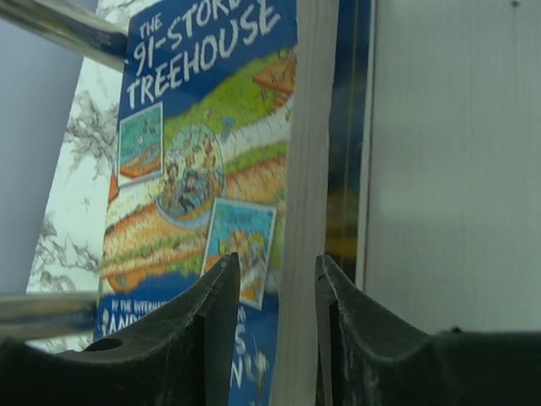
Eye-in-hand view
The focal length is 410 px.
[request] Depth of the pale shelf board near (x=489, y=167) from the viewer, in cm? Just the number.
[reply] 14.9
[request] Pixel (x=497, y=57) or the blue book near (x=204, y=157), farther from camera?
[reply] blue book near (x=204, y=157)
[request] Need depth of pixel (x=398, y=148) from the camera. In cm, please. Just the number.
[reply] 17.1
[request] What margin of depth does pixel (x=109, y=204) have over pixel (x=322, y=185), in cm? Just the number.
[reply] 6.7
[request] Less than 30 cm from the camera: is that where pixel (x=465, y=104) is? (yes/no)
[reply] Yes.
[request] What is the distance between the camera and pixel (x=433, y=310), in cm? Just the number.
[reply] 15.4
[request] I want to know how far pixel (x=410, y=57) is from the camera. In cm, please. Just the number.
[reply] 17.3
